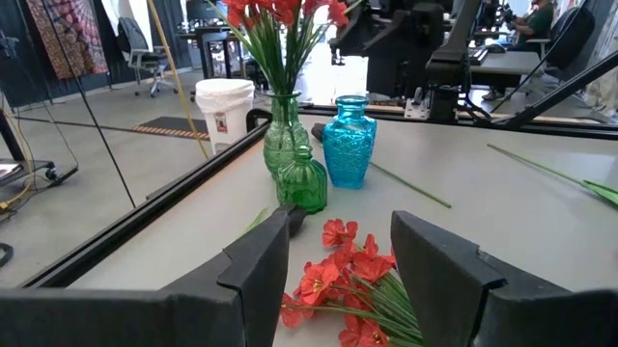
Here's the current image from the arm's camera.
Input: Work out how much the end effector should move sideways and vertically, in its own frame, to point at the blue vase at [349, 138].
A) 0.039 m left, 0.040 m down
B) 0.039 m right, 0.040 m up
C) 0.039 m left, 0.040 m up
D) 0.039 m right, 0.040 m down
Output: D
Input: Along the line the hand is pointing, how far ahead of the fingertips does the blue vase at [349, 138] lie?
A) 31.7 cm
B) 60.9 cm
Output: A
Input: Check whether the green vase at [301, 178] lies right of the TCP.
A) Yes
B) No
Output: B
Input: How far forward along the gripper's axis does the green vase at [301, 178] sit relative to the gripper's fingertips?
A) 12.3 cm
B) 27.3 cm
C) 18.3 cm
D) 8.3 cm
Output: B
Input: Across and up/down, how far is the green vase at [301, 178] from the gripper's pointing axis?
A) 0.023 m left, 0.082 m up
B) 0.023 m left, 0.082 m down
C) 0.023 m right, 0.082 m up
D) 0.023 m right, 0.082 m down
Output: B
